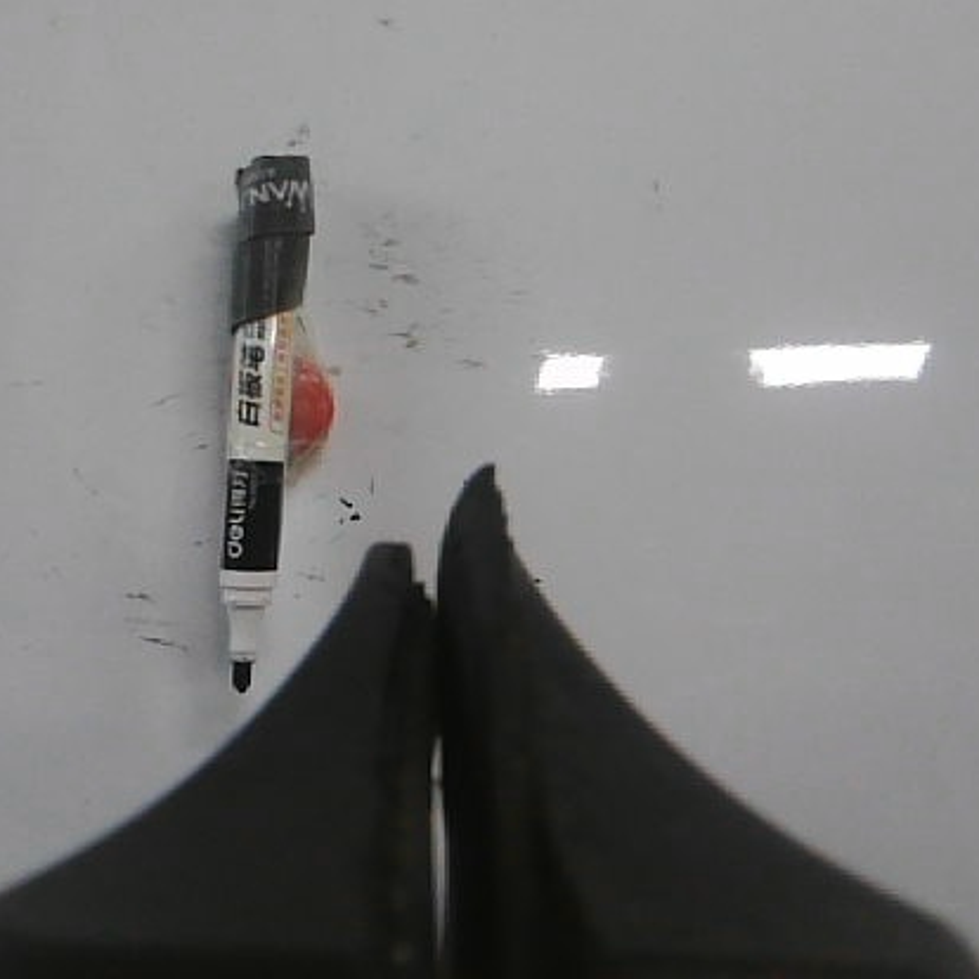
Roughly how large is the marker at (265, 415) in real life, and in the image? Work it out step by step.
Real size ~ 13.1 cm
Opposite edges: (256, 649), (277, 158)
Size in the image = sqrt((277 - 256)**2 + (649 - 158)**2) = 491 px
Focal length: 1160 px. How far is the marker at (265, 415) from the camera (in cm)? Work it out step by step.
Distance = focal length * real size / size in the image = 1160 * 13.1 / 491 = 30.9 cm
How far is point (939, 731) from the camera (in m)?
0.303
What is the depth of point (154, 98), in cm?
33.1
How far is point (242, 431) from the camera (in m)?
0.298
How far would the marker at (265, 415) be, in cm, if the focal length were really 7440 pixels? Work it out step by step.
Distance = focal length * real size / size in the image = 7440 * 13.1 / 491 = 198.5 cm
